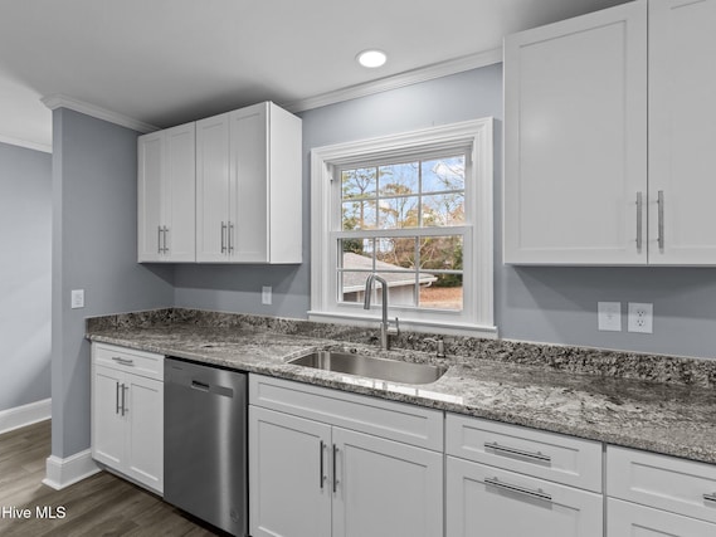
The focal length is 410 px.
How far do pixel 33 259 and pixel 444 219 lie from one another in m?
3.56

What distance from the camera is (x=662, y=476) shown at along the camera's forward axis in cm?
116

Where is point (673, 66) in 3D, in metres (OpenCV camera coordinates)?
(1.08, -0.69, 1.41)

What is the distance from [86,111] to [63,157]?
356 mm

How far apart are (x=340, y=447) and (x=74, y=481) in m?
2.05

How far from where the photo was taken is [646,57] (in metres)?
1.45

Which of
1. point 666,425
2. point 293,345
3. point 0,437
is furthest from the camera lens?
point 0,437

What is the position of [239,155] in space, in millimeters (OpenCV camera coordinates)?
(-723, -691, 2502)

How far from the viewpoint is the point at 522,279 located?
200 cm

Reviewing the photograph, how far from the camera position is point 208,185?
2.65 m

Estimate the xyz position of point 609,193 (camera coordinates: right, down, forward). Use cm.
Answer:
(93, -28, 152)

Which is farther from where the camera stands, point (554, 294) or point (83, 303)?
point (83, 303)

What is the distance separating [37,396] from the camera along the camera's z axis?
3.59 metres

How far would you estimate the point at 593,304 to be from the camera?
6.05 feet

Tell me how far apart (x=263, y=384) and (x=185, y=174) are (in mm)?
1613

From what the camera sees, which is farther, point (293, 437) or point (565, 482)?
point (293, 437)

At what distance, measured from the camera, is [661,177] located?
1.44 meters

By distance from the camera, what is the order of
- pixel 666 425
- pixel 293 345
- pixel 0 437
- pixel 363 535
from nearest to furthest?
pixel 666 425, pixel 363 535, pixel 293 345, pixel 0 437

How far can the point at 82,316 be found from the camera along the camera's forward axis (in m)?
2.69

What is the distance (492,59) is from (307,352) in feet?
5.80

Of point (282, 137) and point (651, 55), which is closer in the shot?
point (651, 55)

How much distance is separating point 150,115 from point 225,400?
2.09m

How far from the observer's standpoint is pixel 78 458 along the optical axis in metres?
2.63
